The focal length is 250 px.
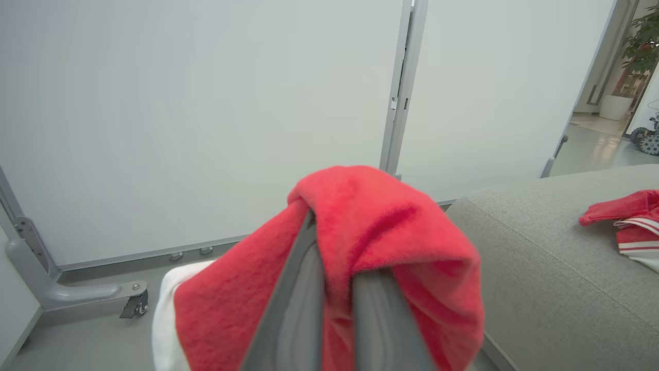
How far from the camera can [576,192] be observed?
550 mm

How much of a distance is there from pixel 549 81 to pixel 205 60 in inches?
49.93

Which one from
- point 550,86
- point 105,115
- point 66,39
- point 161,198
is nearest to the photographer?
point 66,39

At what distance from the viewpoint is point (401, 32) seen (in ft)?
2.289

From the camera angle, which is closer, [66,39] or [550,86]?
[66,39]

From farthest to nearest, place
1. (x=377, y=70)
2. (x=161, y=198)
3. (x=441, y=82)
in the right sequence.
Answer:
(x=441, y=82) > (x=377, y=70) > (x=161, y=198)

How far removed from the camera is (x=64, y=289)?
52.2 cm

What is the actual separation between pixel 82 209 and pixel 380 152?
822 millimetres

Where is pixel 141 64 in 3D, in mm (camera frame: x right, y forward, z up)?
(-396, 509, 232)

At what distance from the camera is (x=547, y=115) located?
1094 mm

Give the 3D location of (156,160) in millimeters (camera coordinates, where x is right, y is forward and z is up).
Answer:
(-420, 597, 37)

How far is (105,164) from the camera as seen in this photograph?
0.556m

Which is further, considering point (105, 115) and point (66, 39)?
point (105, 115)

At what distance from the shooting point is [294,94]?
25.92 inches

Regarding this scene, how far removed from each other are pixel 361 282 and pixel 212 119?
0.638 metres

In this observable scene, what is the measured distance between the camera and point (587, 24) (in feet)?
3.138

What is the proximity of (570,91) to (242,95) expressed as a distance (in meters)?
1.384

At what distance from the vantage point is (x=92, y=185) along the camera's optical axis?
0.563 m

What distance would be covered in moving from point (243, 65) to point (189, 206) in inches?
15.65

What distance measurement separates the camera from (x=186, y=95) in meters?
0.566

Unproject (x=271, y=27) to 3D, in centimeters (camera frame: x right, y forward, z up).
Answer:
(-13.7, 57.4, 34.2)

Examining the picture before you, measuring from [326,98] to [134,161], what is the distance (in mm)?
498

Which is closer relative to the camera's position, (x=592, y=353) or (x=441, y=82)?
(x=592, y=353)
